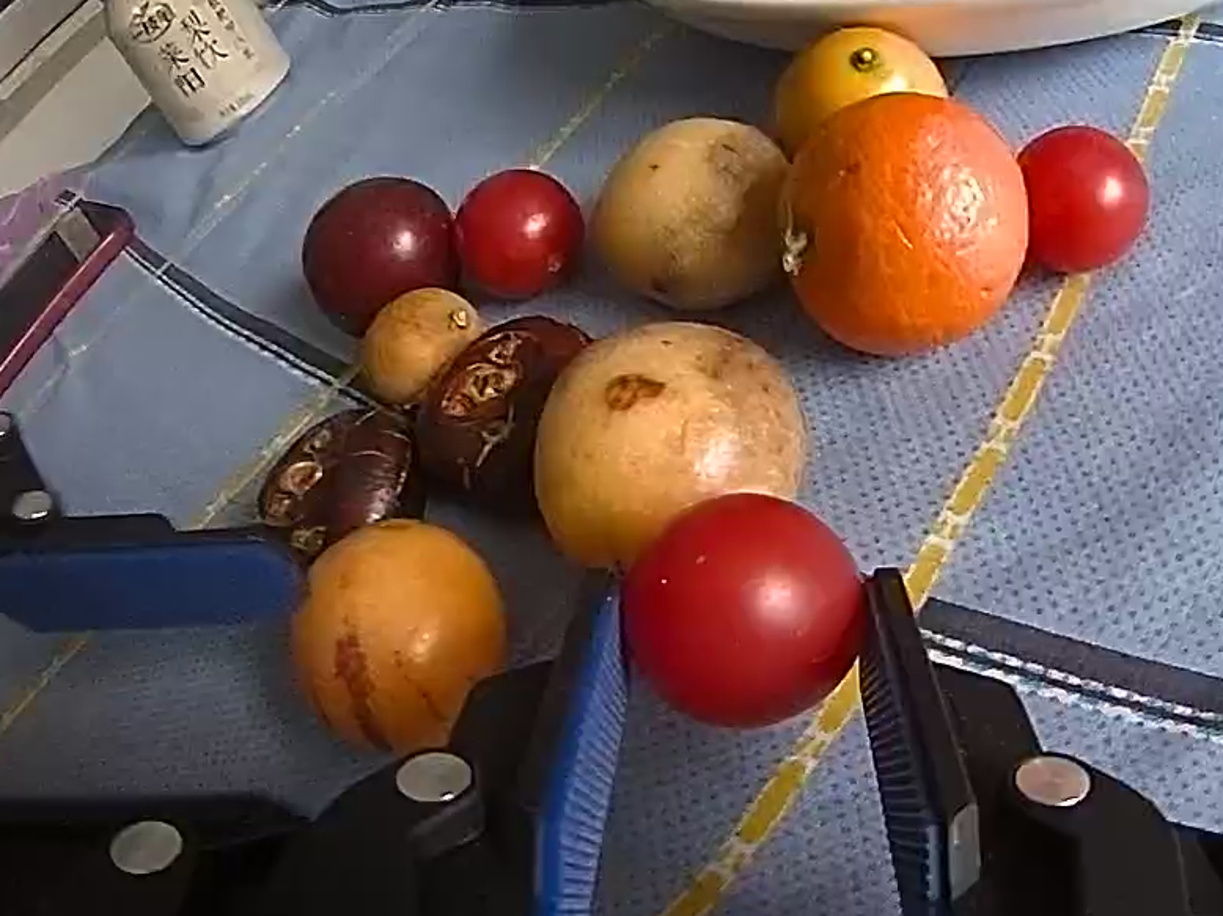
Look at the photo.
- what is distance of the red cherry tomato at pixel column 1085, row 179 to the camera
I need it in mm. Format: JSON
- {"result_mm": 164}
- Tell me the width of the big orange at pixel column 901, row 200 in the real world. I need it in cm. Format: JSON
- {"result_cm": 4.1}
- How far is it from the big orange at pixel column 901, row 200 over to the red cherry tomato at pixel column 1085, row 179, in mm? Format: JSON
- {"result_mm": 39}
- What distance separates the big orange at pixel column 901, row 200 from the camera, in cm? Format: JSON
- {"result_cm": 15.1}
